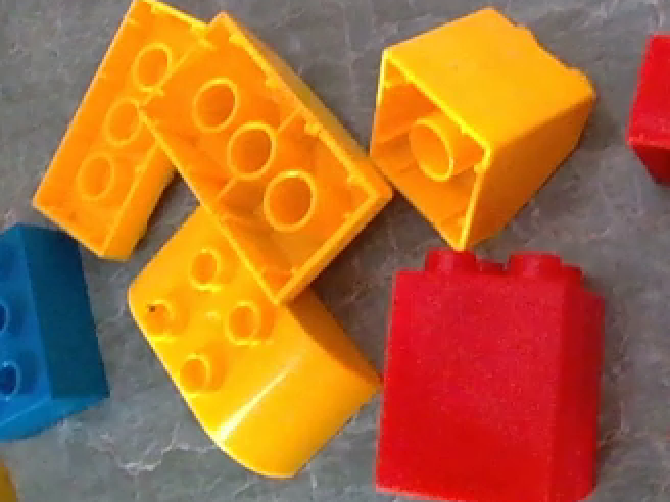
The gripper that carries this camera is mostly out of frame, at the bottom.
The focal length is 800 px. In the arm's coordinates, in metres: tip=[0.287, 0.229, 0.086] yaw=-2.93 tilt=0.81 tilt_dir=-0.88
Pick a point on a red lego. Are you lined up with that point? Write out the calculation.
Red lego: pixel (493, 347)
Where the gripper would land if lowered vertically: (527, 471)
Gap right in the image ~ -0.005 m
Gap up in the image ~ 0.019 m
Image right, in the arm's axes = (cos(yaw), sin(yaw)) = (cos(-2.93), sin(-2.93)) = (-0.978, -0.210)
Image up, in the arm's axes = (-sin(yaw), cos(yaw)) = (0.210, -0.978)
Move = gap right * image right + gap up * image up = -0.005 * (-0.978, -0.210) + 0.019 * (0.210, -0.978) = (0.009, -0.018) m
New position = tip + move = (0.287, 0.229) + (0.009, -0.018) = (0.296, 0.211) m
Distance to move = sqrt(0.009**2 + (-0.018)**2) = 0.02012 m
Lined up (within 0.02 m)? 0.02012 >= 0.02, so no
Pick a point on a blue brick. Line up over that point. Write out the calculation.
Blue brick: pixel (21, 347)
Where the gripper would land if lowered vertically: (527, 471)
Gap right in the image ~ -0.132 m
Gap up in the image ~ 0.023 m
Image right, in the arm's axes = (cos(yaw), sin(yaw)) = (cos(-2.93), sin(-2.93)) = (-0.978, -0.210)
Image up, in the arm's axes = (-sin(yaw), cos(yaw)) = (0.210, -0.978)
Move = gap right * image right + gap up * image up = -0.132 * (-0.978, -0.210) + 0.023 * (0.210, -0.978) = (0.134, 0.005) m
New position = tip + move = (0.287, 0.229) + (0.134, 0.005) = (0.421, 0.234) m
Distance to move = sqrt(0.134**2 + 0.005**2) = 0.134 m
Lined up already (within 0.02 m)? 0.134 >= 0.02, so no
